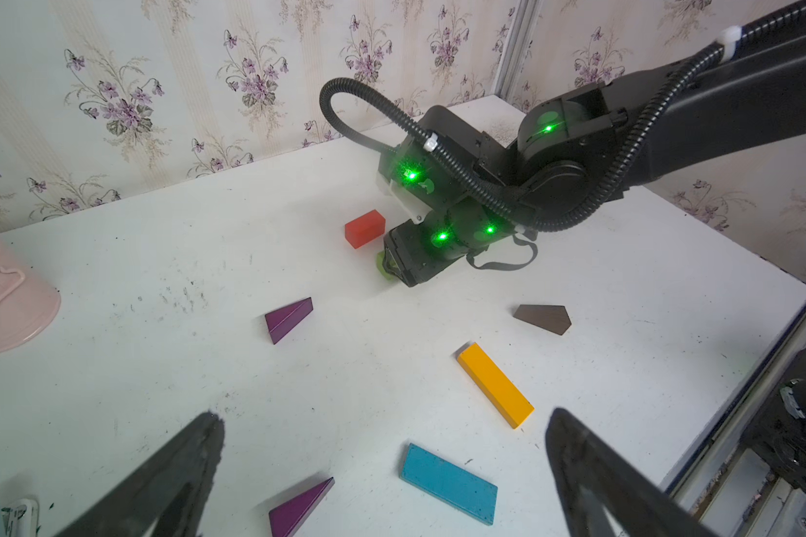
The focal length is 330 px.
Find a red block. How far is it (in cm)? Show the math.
Pixel: (366, 227)
Edges: (346, 239), (385, 219)
Apparent size = sqrt((385 - 346)**2 + (239 - 219)**2) = 44 px
Physical size ~ 6.8 cm
Depth = focal length * physical size / apparent size = 330 * 6.8 / 44 = 51.0 cm
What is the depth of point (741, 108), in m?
0.180
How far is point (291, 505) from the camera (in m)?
0.285
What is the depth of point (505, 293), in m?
0.477
